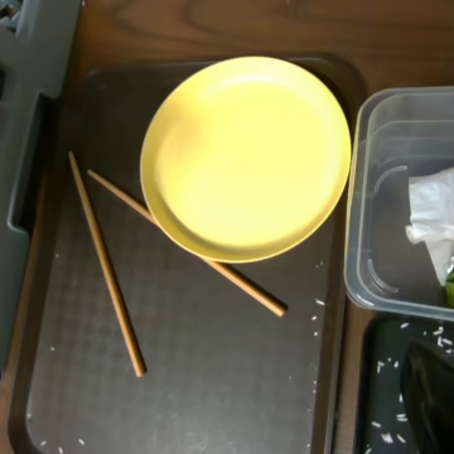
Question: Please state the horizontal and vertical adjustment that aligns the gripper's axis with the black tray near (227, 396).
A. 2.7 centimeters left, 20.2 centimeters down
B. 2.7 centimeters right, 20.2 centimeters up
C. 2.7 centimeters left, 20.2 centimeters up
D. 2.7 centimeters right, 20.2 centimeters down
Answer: D. 2.7 centimeters right, 20.2 centimeters down

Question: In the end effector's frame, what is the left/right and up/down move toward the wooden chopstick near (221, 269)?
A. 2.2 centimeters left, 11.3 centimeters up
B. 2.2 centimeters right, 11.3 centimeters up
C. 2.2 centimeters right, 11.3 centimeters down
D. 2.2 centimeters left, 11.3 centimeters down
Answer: C. 2.2 centimeters right, 11.3 centimeters down

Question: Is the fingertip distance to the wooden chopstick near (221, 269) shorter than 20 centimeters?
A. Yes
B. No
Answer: B. No

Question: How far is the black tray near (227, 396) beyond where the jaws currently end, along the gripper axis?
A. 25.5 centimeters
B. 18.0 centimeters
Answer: B. 18.0 centimeters

